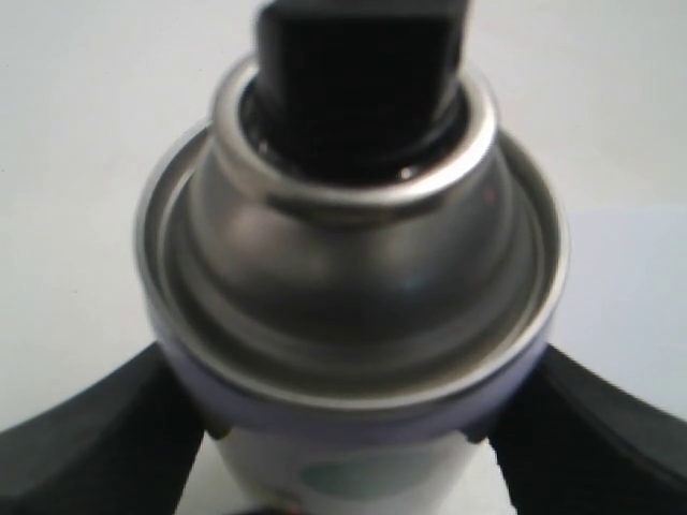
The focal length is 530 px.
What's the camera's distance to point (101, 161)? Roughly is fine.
Point (101, 161) sits about 27 centimetres away.

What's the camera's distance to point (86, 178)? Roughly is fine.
Point (86, 178) sits about 26 centimetres away.

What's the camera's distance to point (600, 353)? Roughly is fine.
Point (600, 353) sits about 22 centimetres away.

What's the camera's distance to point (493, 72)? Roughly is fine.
Point (493, 72) sits about 35 centimetres away.

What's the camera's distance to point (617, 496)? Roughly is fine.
Point (617, 496) sits about 7 centimetres away.

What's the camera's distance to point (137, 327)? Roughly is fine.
Point (137, 327) sits about 21 centimetres away.

